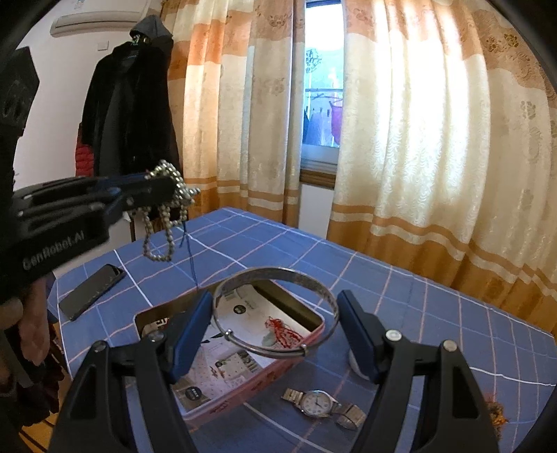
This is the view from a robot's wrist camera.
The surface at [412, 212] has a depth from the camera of 0.60 m.
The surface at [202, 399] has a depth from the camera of 0.17 m.
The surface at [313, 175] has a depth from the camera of 0.88 m.
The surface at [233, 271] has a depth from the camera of 0.39 m.
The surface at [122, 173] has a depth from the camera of 0.78 m.
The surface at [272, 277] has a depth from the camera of 0.14 m.
